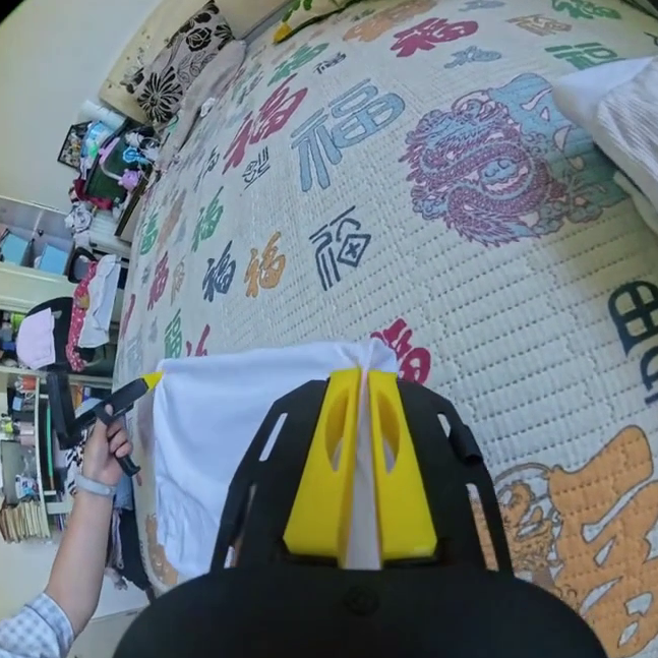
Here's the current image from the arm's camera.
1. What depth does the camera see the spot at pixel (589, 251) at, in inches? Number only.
4.4
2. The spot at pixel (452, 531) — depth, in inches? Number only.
2.0
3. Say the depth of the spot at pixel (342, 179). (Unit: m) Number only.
0.242
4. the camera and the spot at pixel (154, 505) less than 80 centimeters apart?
Yes
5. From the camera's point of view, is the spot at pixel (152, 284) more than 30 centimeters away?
Yes
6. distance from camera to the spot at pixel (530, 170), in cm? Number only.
14.1
